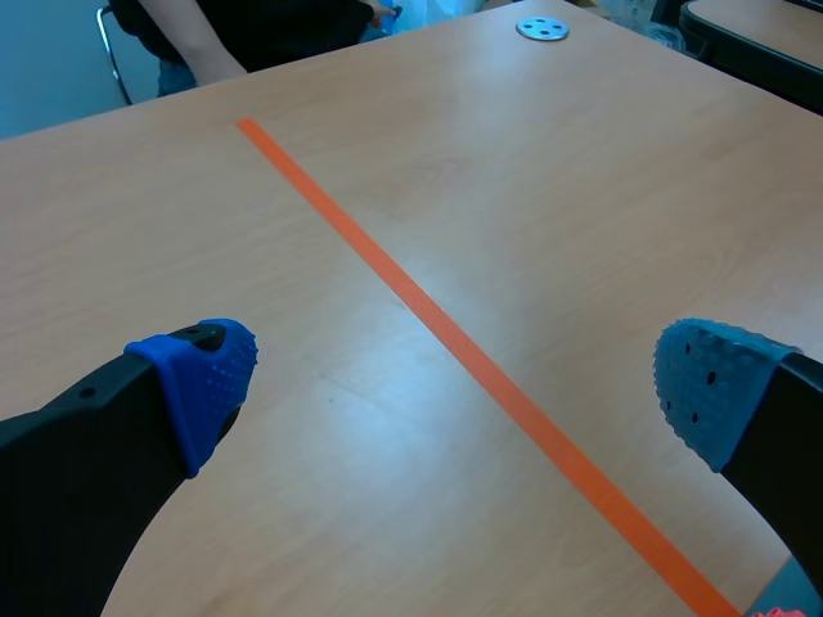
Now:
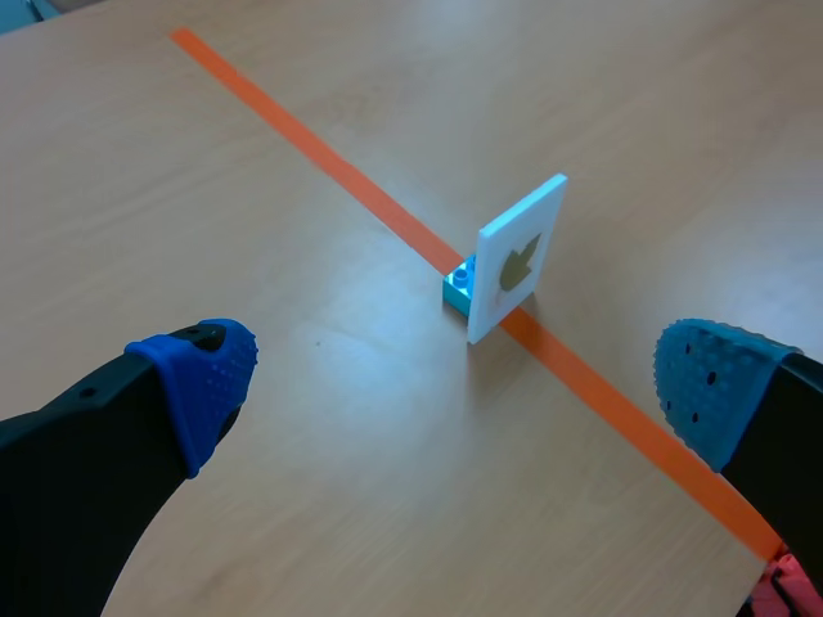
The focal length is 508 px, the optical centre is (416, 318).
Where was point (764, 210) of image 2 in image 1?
[745, 313]
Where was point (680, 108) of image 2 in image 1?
[675, 216]
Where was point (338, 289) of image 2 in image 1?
[355, 354]
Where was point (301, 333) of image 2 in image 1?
[319, 390]
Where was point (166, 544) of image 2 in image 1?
[183, 565]
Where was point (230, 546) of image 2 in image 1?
[237, 573]
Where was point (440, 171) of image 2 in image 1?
[454, 257]
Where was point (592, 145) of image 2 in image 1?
[592, 244]
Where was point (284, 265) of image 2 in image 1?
[311, 329]
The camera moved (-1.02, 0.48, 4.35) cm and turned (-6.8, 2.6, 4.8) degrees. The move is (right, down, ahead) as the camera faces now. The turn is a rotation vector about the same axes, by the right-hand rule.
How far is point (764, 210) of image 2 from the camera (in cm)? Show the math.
Match in image 1: (745, 313)
Lens distortion: small
Without the rotation = (745, 313) rotated by (6.8, -2.6, -4.8) degrees = (713, 227)
Disparity in x = 713 - 764 = -51 px
Pixels from centre = 713 - 416 = 297 px
Depth = (focal length · move right - pixels from centre · move ahead) / disparity = (508 · (-1.02) - 297 · 4.35) / (-51) = (-518.16 - 1291.95) / (-51) = -1810.11 / (-51) = 35.5 cm
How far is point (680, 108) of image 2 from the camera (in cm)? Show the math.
Match in image 1: (675, 216)
Lens distortion: small
Without the rotation = (675, 216) rotated by (6.8, -2.6, -4.8) degrees = (643, 134)
Disparity in x = 643 - 680 = -37 px
Pixels from centre = 643 - 416 = 227 px
Depth = (focal length · move right - pixels from centre · move ahead) / disparity = (508 · (-1.02) - 227 · 4.35) / (-37) = (-518.16 - 987.45) / (-37) = -1505.61 / (-37) = 40.7 cm
